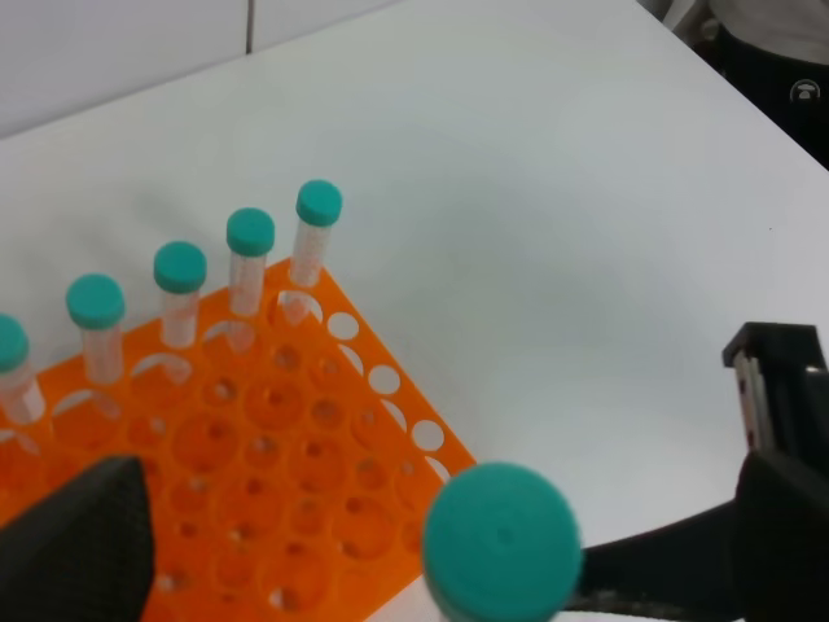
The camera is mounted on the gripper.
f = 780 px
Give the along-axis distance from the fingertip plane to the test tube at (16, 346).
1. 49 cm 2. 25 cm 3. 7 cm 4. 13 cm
4
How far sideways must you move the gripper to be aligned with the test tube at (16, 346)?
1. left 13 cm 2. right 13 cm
1
